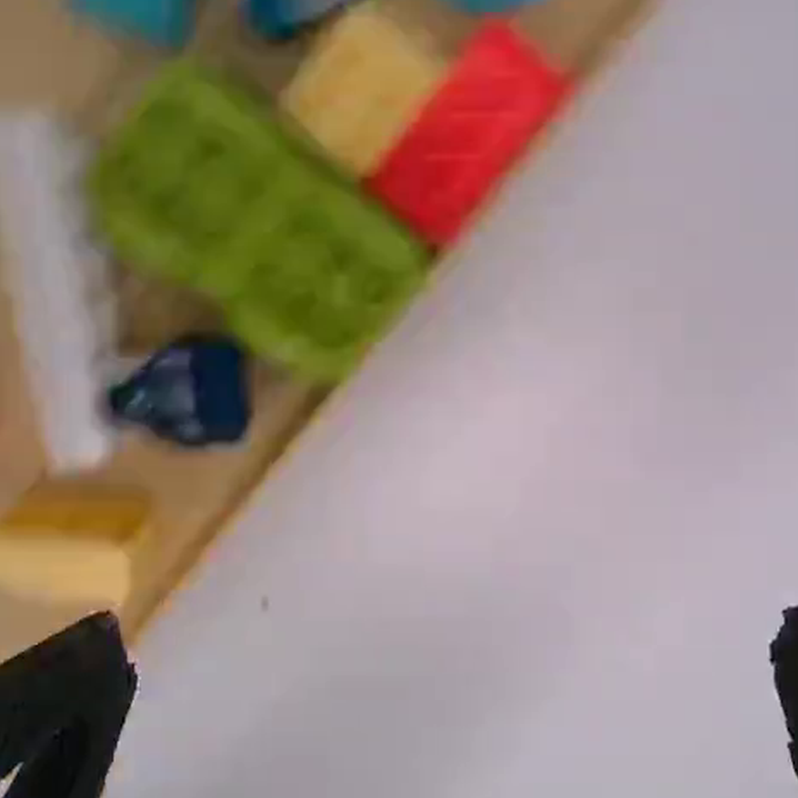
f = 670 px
Query: To be placed on the green block @ (257, 226), does the yellow block @ (365, 86) have to go down or up in the frame?
Result: down
Query: Hey, is the green block @ (257, 226) off to the left of your fingertips? (yes/no)
Result: yes
Query: Which way in the image should the gripper move, vertically, to close in on the red block @ (472, 129)? Reply with up or down.
Result: up
Query: If the green block @ (257, 226) were picked up and set down at the red block @ (472, 129), which way would it have moved across the image: left or right?
Result: right
Query: Which sideways direction, as seen in the image, moves the gripper toward the yellow block @ (365, 86)?
Result: left
